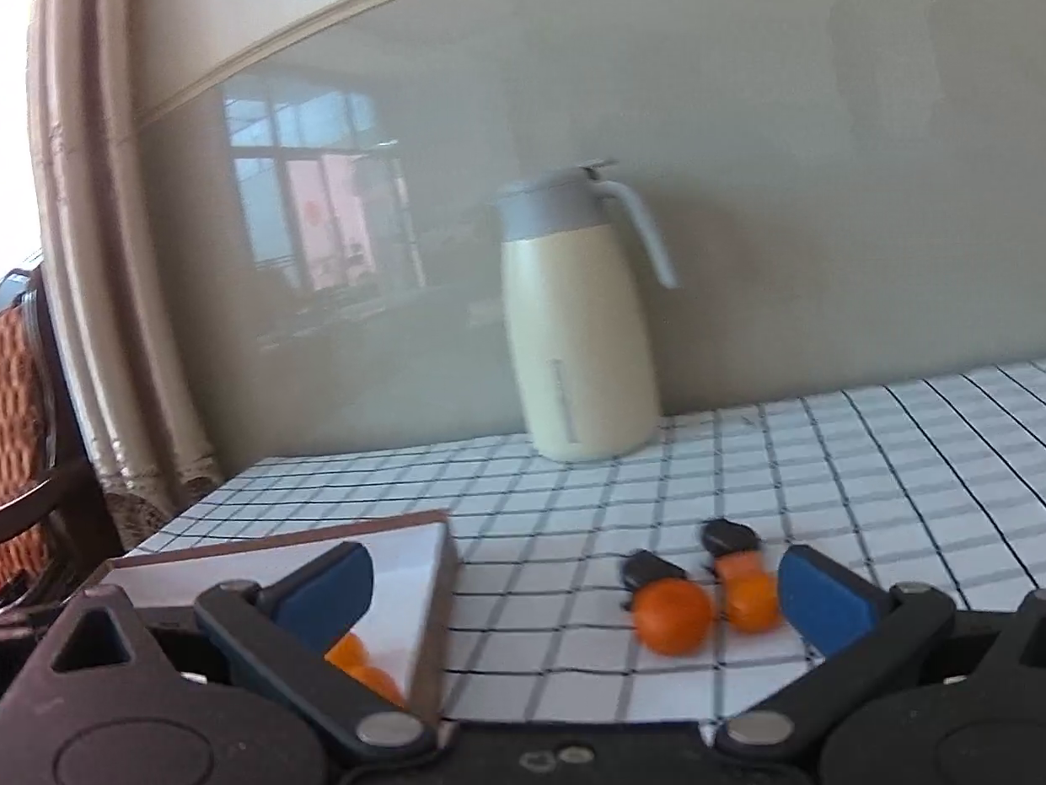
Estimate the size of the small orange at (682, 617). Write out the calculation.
Actual span ≈ 4.1 cm
Endpoints: (632, 617), (712, 617)
Span in the image = 712 - 632 = 80 px
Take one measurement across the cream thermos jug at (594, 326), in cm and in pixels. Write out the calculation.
Actual span ≈ 26.6 cm
Endpoints: (573, 167), (611, 455)
Span in the image = √((611 - 573)² + (455 - 167)²) = 290 px
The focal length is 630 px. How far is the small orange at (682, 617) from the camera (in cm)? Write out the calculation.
Distance = focal length · actual span / span in the image = 630 · 4.1 / 80 = 32.3 cm
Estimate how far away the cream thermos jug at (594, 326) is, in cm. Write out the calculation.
Distance = focal length · actual span / span in the image = 630 · 26.6 / 290 = 57.8 cm
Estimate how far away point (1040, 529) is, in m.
0.32
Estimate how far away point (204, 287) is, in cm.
76.6
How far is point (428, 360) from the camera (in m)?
0.73
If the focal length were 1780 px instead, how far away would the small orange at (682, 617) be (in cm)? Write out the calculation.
Distance = focal length · actual span / span in the image = 1780 · 4.1 / 80 = 91.2 cm
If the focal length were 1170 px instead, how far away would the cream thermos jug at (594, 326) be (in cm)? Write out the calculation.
Distance = focal length · actual span / span in the image = 1170 · 26.6 / 290 = 107.3 cm
